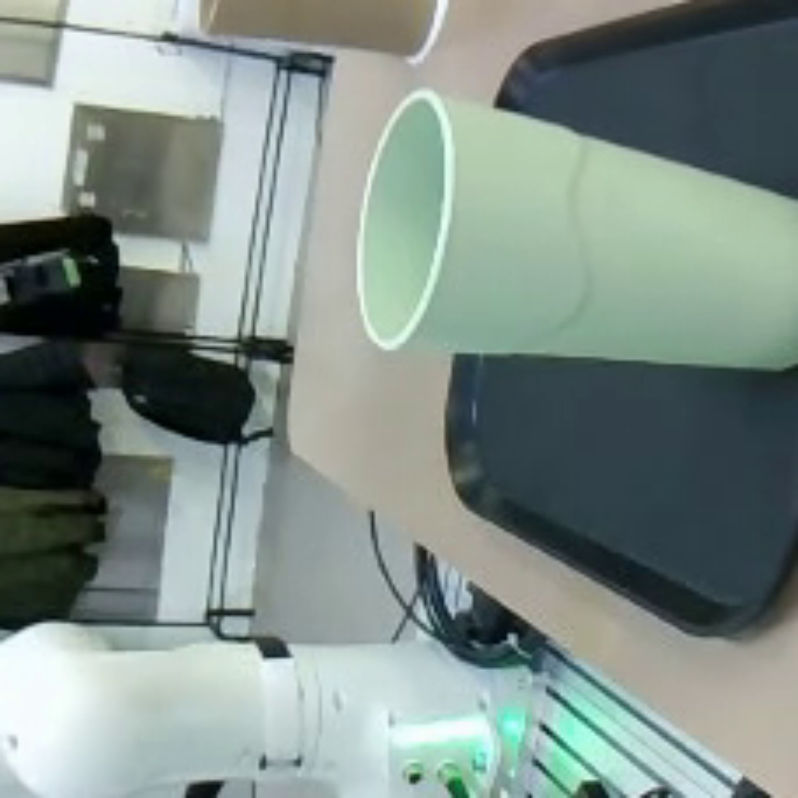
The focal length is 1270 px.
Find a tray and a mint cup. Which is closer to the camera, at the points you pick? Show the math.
Tray: at (666, 477), depth ≈ 55.2 cm
Mint cup: at (519, 232), depth ≈ 38.4 cm
Compare the depths: 38.4 < 55.2
Closer to the camera: mint cup
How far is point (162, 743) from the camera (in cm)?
91.3
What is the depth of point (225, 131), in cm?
409.9
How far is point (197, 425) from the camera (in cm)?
412.6
